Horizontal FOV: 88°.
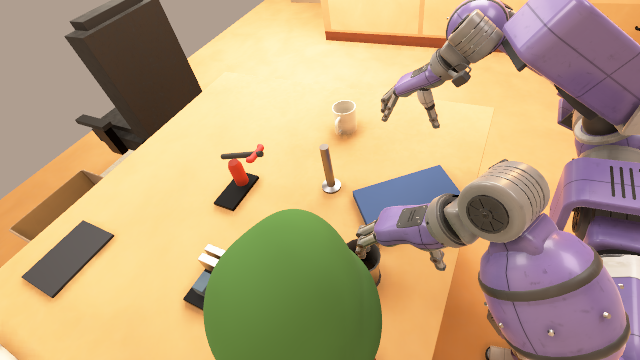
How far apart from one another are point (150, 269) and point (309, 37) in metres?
3.324

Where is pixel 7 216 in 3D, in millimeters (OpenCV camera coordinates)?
(-2299, 269, 2431)

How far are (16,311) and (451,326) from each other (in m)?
1.555

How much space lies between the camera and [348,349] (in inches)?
13.62

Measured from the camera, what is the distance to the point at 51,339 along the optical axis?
2.760ft

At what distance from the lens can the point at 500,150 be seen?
6.965 feet

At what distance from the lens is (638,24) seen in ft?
7.706

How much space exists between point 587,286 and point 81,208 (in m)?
1.375

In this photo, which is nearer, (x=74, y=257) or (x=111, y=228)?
(x=74, y=257)

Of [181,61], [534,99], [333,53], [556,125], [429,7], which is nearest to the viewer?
[181,61]

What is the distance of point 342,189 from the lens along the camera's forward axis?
3.377 ft

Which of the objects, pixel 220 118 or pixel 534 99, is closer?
pixel 220 118

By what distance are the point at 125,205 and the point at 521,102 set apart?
256.6 centimetres

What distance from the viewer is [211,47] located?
3909 millimetres

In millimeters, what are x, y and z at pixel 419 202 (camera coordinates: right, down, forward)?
(277, 63, 919)

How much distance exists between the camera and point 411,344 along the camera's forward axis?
0.706 m

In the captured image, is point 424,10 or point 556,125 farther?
point 424,10

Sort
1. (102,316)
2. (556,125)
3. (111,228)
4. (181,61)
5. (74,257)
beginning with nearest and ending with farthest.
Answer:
(102,316) < (74,257) < (111,228) < (181,61) < (556,125)

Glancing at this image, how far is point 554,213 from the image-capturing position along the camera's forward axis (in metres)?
0.581

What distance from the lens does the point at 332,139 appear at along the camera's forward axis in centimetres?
119.7

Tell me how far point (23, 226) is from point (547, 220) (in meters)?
2.511

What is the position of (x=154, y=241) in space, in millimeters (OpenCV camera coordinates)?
(-503, 187, 1005)

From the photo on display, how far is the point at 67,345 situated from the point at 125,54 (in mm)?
1343
